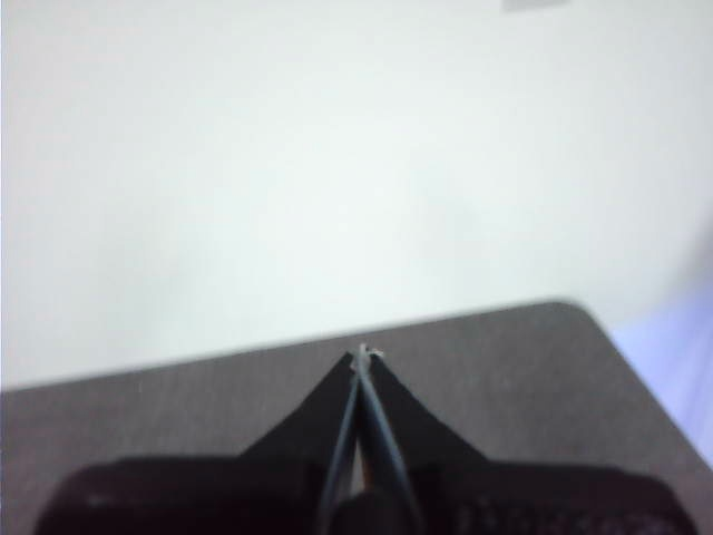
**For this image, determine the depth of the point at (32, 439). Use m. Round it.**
The point at (32, 439) sits about 0.73 m away.

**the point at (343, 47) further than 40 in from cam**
No.

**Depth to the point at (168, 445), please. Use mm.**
Its depth is about 700 mm.

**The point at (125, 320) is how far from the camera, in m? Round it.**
Roughly 0.77 m from the viewpoint.

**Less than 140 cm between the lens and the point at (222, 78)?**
Yes.

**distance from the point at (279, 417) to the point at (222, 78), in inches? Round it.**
I get 18 in.

